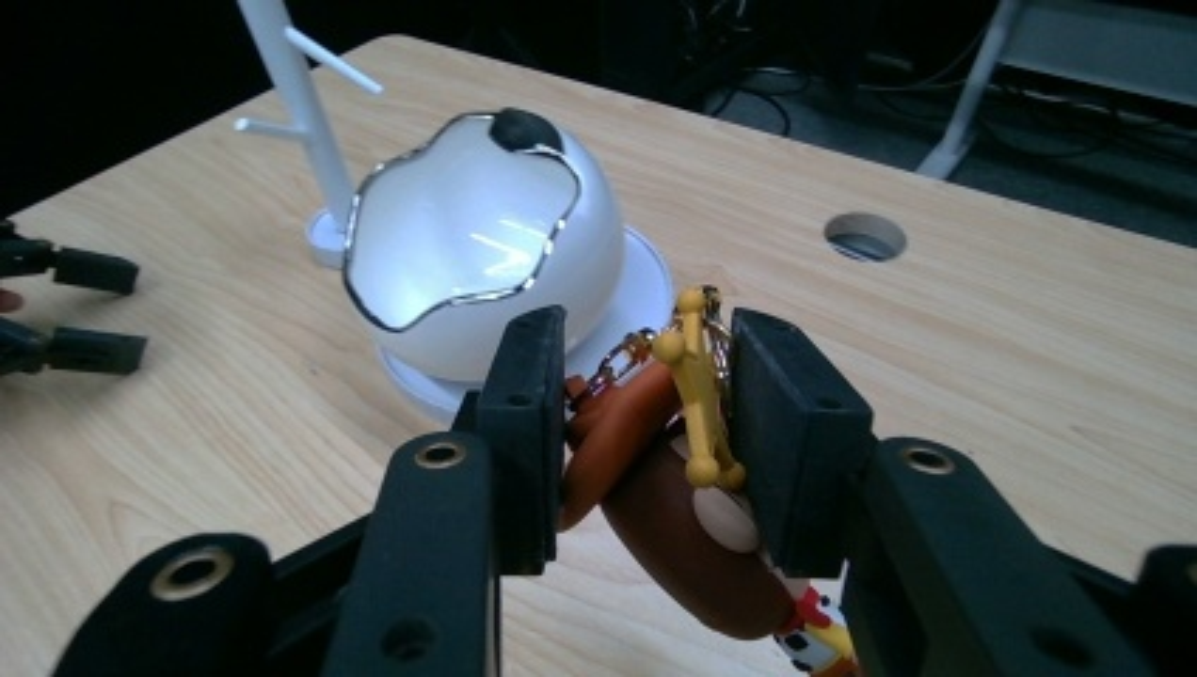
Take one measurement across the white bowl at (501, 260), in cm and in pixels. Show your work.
True size ≈ 12.1 cm
Edges: (367, 318), (605, 178)
Size in pixels = sqrt((605 - 367)^2 + (318 - 178)^2) = 276 px
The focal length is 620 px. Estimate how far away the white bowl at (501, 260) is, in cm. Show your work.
Distance from the camera = focal length * true size / size in pixels = 620 * 12.1 / 276 = 27.2 cm
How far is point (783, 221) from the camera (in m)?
0.399
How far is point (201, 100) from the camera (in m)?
0.838
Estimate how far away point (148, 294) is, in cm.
39.6
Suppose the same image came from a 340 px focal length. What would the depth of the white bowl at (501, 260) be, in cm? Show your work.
Distance from the camera = focal length * true size / size in pixels = 340 * 12.1 / 276 = 14.9 cm
